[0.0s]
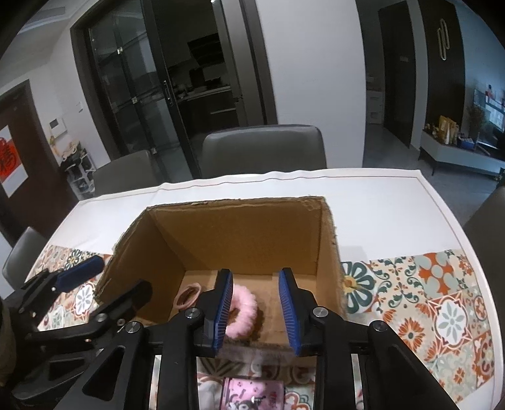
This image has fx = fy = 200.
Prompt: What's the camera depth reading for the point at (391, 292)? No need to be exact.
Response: 9 inches

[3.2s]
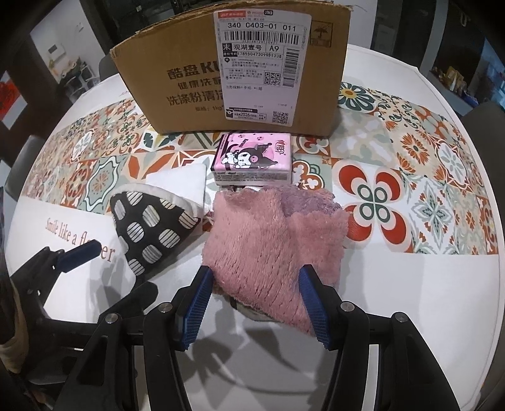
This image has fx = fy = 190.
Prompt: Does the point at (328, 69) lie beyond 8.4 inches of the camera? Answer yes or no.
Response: no

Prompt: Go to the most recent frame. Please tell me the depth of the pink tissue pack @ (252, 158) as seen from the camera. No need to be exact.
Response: 6 inches

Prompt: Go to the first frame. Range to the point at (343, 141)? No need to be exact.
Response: 48 inches

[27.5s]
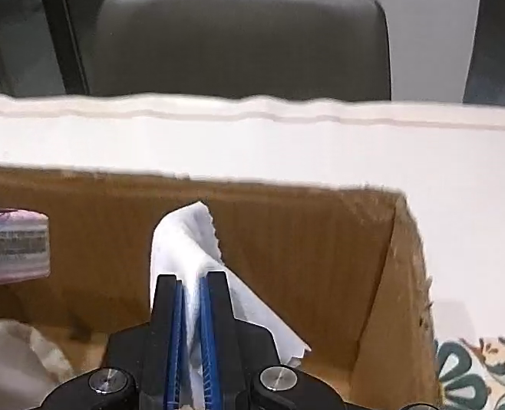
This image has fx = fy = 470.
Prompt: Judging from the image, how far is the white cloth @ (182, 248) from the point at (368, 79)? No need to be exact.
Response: 17 inches

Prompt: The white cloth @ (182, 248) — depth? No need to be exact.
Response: 5 inches

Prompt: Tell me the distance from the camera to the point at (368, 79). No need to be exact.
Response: 20 inches

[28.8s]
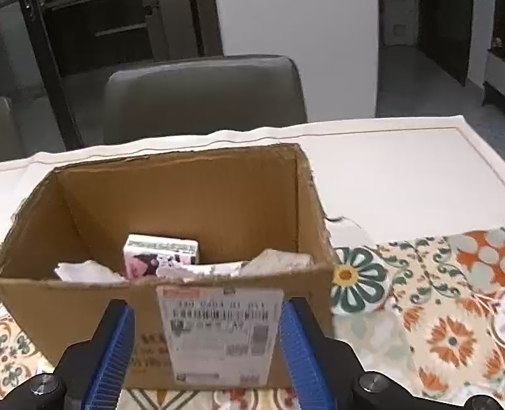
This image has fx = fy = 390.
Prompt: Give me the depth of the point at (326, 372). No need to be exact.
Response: 4 inches

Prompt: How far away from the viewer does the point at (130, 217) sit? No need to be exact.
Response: 14 inches

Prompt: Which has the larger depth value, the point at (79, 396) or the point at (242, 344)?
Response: the point at (242, 344)

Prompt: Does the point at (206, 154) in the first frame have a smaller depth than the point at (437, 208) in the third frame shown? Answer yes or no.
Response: no

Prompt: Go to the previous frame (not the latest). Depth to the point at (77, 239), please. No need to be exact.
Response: 9 inches

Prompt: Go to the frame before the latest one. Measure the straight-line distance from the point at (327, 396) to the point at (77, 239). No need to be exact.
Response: 7 inches

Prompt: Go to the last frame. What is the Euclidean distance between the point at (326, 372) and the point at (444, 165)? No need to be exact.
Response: 21 inches

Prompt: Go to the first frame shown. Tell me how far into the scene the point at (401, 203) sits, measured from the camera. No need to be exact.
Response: 14 inches

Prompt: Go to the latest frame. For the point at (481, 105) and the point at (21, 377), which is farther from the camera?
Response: the point at (481, 105)

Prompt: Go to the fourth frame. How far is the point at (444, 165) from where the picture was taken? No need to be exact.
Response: 21 inches

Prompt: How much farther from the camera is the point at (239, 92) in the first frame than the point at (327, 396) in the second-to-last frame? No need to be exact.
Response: 49 inches

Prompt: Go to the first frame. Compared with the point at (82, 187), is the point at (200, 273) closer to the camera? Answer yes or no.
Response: yes

